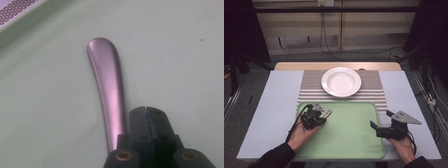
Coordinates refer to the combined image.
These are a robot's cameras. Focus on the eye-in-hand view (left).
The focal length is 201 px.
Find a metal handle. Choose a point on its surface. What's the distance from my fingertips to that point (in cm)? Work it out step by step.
Where the fingertips would meet: at (144, 123), depth ~ 11.2 cm
Metal handle: at (108, 87), depth ~ 11.9 cm
Forward = object depth - fingertip depth = 11.9 - 11.2 = 0.7 cm
Right of the fingertips ~ -2.0 cm
Down from the fingertips ~ -2.0 cm
Total distance = sqrt(forward**2 + right**2 + down**2) = sqrt(0.7**2 + (-2.0)**2 + (-2.0)**2) = 2.9 cm
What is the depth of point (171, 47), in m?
0.135
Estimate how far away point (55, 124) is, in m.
0.112
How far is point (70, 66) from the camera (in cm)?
12.6
